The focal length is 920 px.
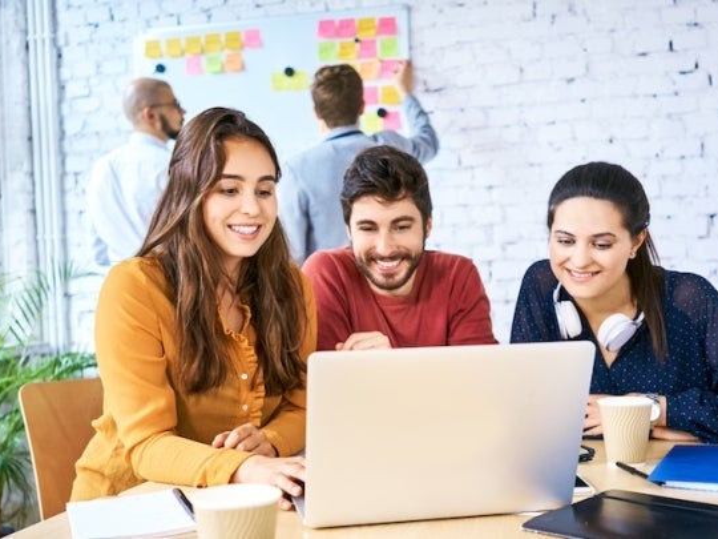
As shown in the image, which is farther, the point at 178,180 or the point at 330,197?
the point at 330,197

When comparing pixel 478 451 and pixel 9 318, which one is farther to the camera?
pixel 9 318

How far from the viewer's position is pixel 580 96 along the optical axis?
343 cm

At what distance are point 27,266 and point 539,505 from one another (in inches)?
134

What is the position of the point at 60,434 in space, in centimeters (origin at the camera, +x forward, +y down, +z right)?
(183, 32, -59)

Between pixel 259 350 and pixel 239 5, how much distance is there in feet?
7.92

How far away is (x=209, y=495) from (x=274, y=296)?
0.83m

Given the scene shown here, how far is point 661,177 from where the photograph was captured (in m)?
3.35

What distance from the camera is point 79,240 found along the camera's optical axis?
4110mm

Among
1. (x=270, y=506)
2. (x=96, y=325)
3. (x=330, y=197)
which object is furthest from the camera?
(x=330, y=197)

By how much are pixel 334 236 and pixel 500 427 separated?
2104 millimetres

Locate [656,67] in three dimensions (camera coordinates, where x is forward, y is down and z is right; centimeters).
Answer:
(335, -74, 109)

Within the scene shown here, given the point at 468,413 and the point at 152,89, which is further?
the point at 152,89

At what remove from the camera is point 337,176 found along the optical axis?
10.4 ft

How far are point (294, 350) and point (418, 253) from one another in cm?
41

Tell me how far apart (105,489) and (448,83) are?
2.35 meters

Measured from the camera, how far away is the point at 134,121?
3632 mm

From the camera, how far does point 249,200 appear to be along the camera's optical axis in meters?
1.74

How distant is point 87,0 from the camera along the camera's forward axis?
13.2 ft

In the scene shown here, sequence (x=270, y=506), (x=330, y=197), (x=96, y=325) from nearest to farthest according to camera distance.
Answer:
(x=270, y=506) < (x=96, y=325) < (x=330, y=197)

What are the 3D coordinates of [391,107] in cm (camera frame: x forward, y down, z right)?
(364, -64, 13)

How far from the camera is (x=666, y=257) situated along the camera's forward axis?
11.1 ft

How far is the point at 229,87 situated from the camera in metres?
3.86
